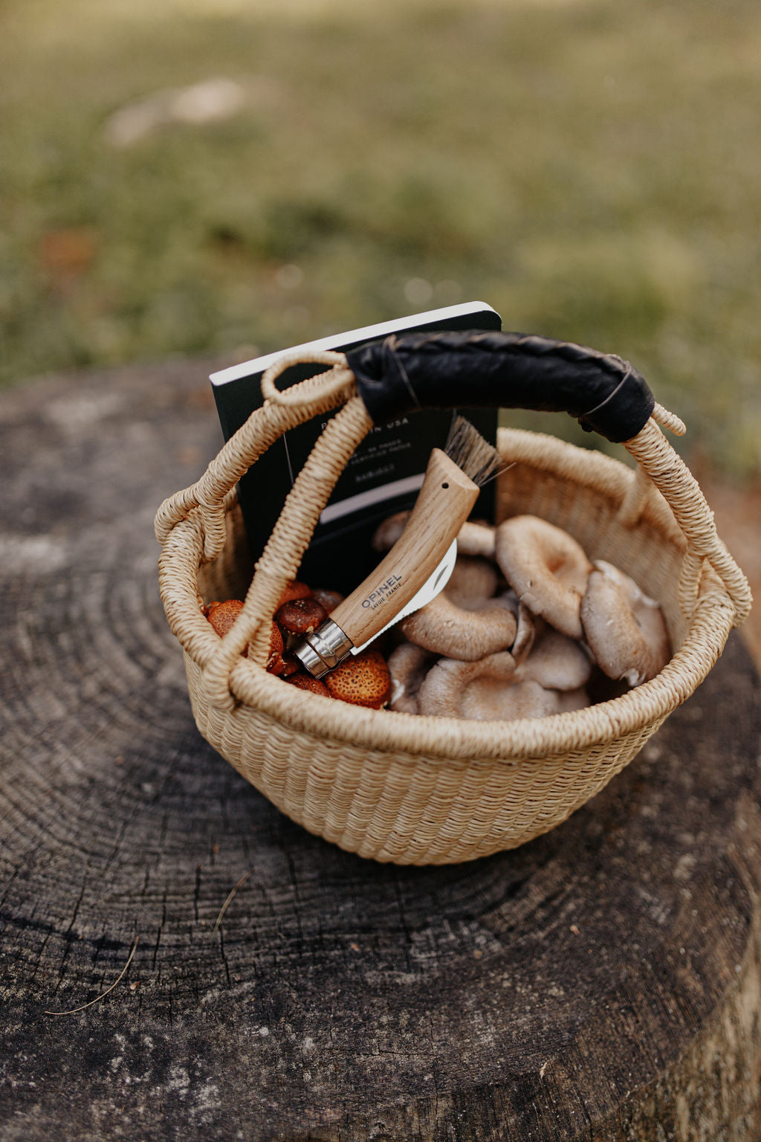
Q1. how far apart the black book at [366, 468] and the mushroom cap at [486, 691]
I need it in cm. Reply in plain English.
A1. Estimated: 14.1 cm.

Q2. Longest visible extent of the leather wrap on handle at [501, 379] in cm? Reply in plain English.
A2. I'd say 12.7 cm.

Q3. Depth to the leather wrap on handle at [501, 379], please. I need it in cm. Reply in plain English.
A3. Roughly 38.4 cm from the viewpoint.

Q4. Let's figure out how wide the leather wrap on handle at [501, 379] is. I need it in cm. Reply in plain English.
A4. Probably around 3.0 cm.

Q5. What's the end-to-end length of the mushroom cap at [486, 691] in cm? Reply in plain English.
A5. Roughly 8.0 cm.

Q6. Wider than 30 cm? I mean the black book at [366, 468].
A6. nope

